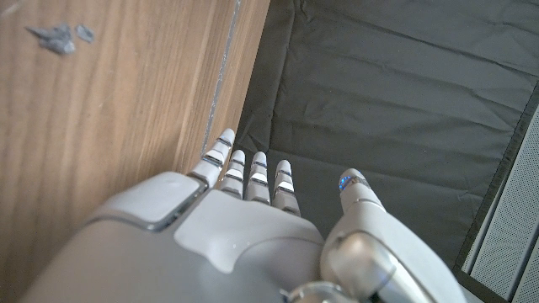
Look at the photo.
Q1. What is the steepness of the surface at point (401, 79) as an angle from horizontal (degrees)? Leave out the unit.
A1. 88

